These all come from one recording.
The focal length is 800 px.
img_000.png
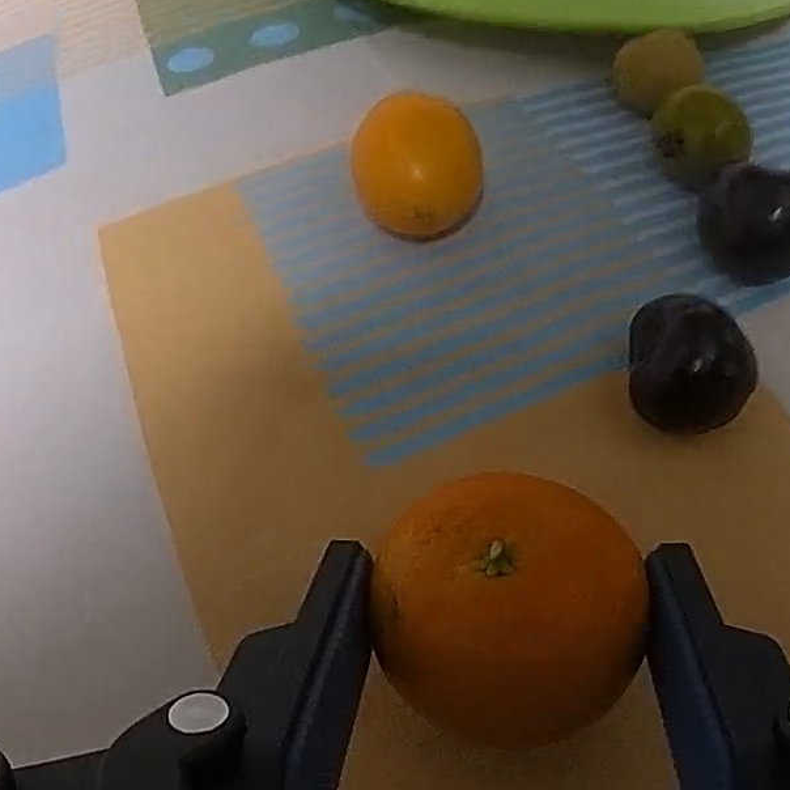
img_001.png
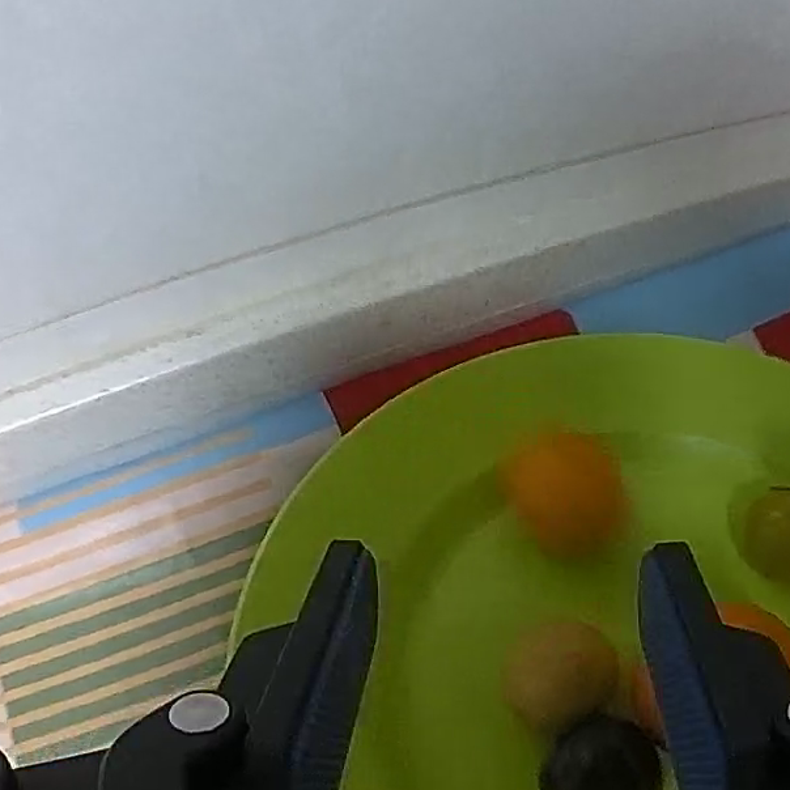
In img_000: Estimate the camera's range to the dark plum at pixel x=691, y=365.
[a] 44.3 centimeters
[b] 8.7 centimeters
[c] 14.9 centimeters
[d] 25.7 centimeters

c

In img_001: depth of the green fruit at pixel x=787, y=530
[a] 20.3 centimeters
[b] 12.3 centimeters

a

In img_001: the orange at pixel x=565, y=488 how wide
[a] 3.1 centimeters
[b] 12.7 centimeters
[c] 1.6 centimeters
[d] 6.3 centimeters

a

